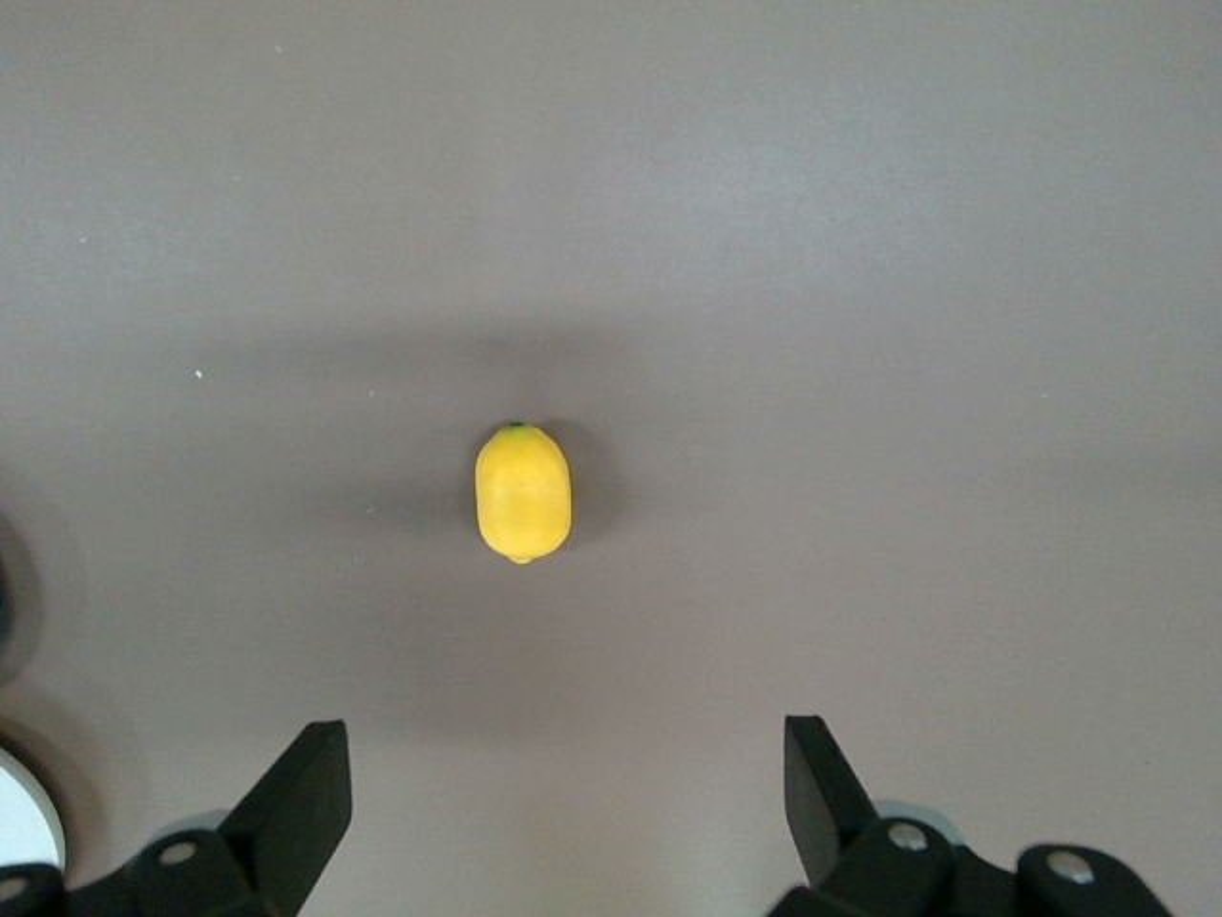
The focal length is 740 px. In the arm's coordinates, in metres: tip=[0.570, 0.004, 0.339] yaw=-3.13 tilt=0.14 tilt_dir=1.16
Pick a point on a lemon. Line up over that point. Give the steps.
Lemon: at (524, 495)
Where the gripper would land: (623, 427)
Gap right in the picture ≈ -0.058 m
Gap up in the picture ≈ -0.030 m
Picture right, in the arm's axes = (cos(yaw), sin(yaw)) = (cos(-3.13), sin(-3.13)) = (-1.000, -0.012)
Picture up, in the arm's axes = (-sin(yaw), cos(yaw)) = (0.012, -1.000)
Move = gap right × picture right + gap up × picture up = -0.058 × (-1.000, -0.012) + (-0.030) × (0.012, -1.000) = (0.058, 0.031) m
Target = tip + move = (0.570, 0.004) + (0.058, 0.031) = (0.628, 0.035) m
Distance to move = √(0.058² + 0.031²) = 0.066 m
Lined up to begin with (within 0.02 m)? 0.066 ≥ 0.02, so no
